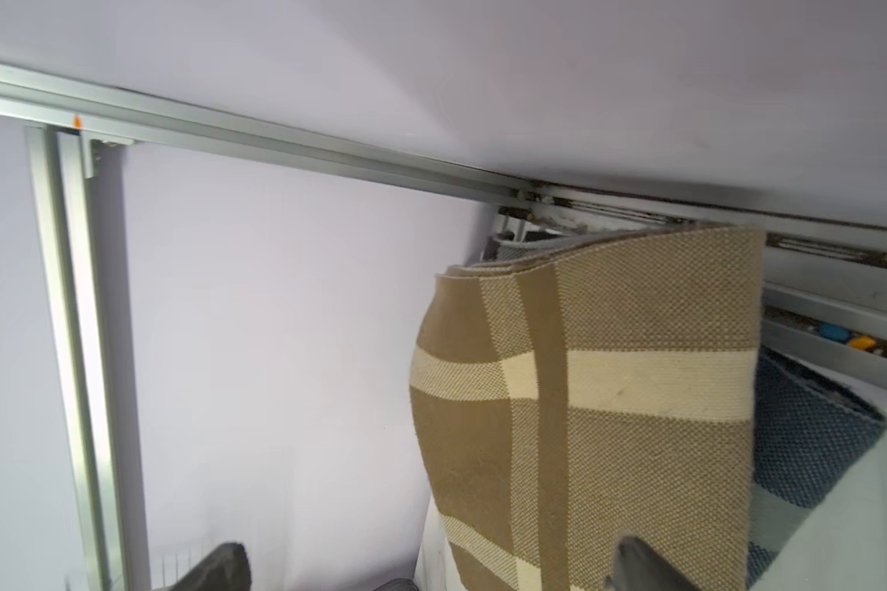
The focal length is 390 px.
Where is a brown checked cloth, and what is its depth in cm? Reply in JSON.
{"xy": [585, 358], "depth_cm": 22.6}
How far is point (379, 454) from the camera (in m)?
0.547
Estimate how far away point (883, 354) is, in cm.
20.0
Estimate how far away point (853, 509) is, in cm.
19.3
